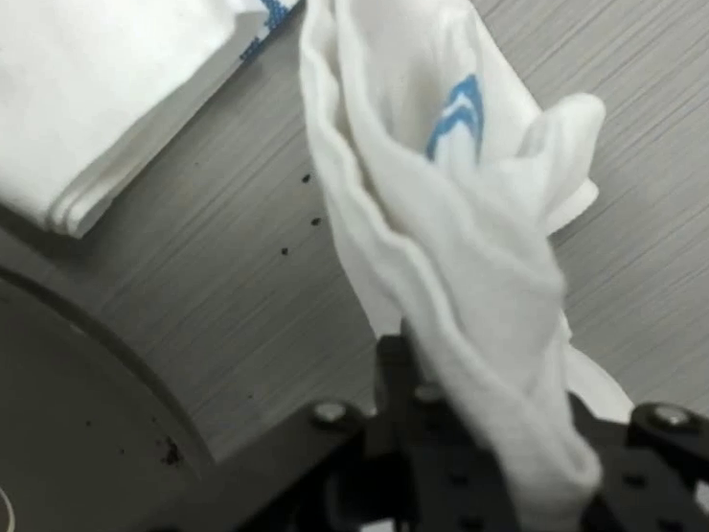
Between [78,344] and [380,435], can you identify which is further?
[78,344]

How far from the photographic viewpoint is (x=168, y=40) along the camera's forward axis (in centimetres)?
23.0

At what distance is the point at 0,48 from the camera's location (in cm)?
23.6

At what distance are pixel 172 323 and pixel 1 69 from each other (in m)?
0.12

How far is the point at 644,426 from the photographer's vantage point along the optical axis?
124 mm

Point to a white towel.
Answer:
(468,226)

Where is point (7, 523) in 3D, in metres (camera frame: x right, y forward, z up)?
(-0.169, 0.330, -0.126)

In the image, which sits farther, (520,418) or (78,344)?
(78,344)

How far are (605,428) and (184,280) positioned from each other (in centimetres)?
19.8

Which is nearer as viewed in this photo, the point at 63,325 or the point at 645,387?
the point at 63,325

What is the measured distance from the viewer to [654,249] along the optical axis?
0.896ft

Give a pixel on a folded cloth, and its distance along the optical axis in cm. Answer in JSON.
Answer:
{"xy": [17, 65], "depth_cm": 23.7}

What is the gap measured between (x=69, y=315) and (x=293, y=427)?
0.15 meters

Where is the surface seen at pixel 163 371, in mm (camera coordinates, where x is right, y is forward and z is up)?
(-84, 302, -46)

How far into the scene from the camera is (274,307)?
287 millimetres

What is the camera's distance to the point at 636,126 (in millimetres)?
257

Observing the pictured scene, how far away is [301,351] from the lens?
29.4 centimetres

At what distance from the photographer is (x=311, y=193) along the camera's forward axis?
26.9cm

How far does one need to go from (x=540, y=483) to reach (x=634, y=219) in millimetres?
183
